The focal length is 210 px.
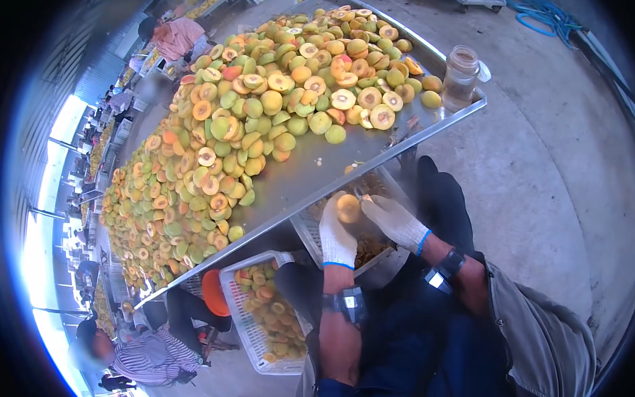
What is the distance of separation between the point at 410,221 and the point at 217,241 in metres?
0.628

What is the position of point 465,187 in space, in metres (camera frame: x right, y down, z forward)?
(0.698, -0.054, 0.829)

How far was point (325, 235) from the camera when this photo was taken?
0.408 metres

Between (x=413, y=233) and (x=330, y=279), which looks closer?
(x=413, y=233)

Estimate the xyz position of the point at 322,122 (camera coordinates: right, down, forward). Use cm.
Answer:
(1.2, -21.4, 57.2)

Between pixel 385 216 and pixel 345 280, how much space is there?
0.485ft

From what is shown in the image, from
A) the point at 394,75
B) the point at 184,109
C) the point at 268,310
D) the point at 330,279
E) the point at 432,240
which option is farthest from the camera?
the point at 268,310

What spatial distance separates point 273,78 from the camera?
0.539m

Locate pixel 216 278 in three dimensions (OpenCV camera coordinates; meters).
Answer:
(-0.519, 0.396, 0.930)

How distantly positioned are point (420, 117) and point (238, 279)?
1015mm

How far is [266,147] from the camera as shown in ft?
2.148

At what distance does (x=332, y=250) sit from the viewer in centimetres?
39.5

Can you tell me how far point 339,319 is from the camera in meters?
0.357

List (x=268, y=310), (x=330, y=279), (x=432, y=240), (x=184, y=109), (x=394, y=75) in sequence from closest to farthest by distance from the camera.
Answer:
1. (x=432, y=240)
2. (x=330, y=279)
3. (x=394, y=75)
4. (x=184, y=109)
5. (x=268, y=310)

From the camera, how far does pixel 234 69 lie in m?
0.513

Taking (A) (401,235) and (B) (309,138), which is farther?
(B) (309,138)

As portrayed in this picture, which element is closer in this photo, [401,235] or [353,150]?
[401,235]

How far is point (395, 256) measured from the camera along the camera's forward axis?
0.861m

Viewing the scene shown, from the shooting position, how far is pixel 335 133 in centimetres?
57.8

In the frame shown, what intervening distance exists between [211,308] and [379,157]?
3.565 ft

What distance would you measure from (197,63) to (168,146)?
0.314 metres

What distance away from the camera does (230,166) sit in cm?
63.1

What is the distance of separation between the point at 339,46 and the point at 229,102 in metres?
0.385
